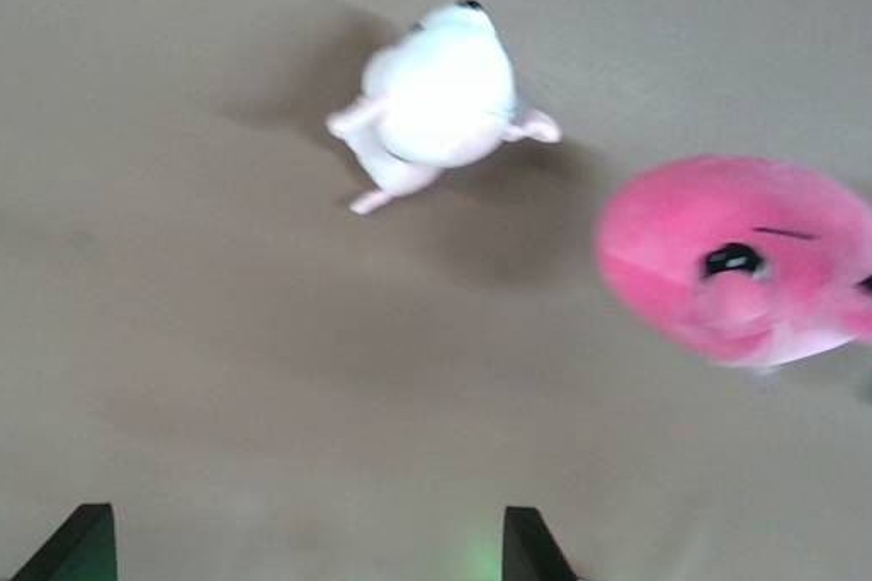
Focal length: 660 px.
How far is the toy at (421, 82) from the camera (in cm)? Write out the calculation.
Real span ≈ 9.4 cm
Edge pixels: (404, 37), (454, 165)
Apparent span = sqrt((454 - 404)^2 + (165 - 37)^2) = 137 px
Depth = focal length * real span / apparent span = 660 * 9.4 / 137 = 45.3 cm
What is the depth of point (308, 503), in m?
0.729
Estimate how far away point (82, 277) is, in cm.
59.9
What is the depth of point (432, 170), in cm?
56.1
